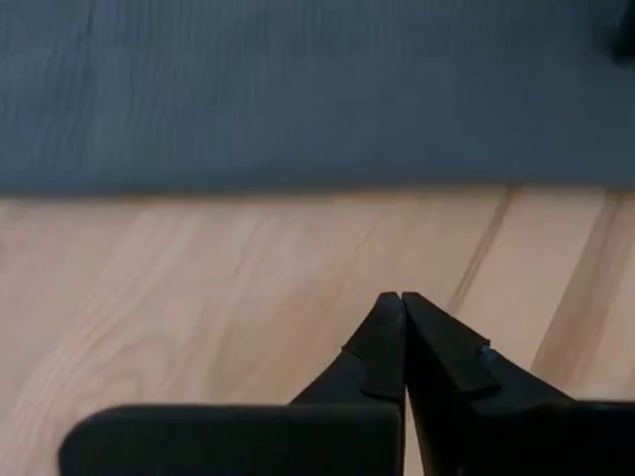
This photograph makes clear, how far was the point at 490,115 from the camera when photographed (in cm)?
20.5

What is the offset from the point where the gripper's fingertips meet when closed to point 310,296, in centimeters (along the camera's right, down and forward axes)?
(-2.3, 0.6, 8.3)

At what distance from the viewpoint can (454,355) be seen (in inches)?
2.69

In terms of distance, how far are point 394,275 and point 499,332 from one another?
5.5 centimetres

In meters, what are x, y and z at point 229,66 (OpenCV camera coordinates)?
(-0.041, -0.080, 0.205)

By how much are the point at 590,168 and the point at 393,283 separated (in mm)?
117

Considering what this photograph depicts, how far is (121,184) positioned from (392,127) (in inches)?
4.93

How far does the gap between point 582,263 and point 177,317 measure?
0.189 meters

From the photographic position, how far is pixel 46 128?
0.199 meters

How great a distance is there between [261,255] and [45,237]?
9.1cm

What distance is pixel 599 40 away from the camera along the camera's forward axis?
0.214 m

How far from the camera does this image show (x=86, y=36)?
0.206 m

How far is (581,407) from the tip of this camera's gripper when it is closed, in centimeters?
7.5

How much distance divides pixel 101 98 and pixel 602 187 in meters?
0.243

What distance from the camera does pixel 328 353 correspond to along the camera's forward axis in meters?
0.187

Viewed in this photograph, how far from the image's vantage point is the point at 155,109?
0.662ft

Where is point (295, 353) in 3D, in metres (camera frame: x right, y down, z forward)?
(-0.009, 0.050, 0.187)

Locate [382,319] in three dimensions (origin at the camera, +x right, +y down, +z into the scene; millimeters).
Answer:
(13, 16, 84)

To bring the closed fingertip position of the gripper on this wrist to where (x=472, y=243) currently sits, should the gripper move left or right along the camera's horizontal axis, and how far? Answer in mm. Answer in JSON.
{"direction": "right", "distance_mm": 53}

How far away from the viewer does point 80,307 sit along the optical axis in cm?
18.8

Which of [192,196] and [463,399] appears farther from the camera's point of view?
[192,196]

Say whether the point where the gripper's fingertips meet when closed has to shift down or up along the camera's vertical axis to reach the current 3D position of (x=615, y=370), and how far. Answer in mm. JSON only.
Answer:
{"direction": "down", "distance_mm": 43}

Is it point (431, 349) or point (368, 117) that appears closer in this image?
point (431, 349)

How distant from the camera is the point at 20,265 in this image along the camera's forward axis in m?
0.190
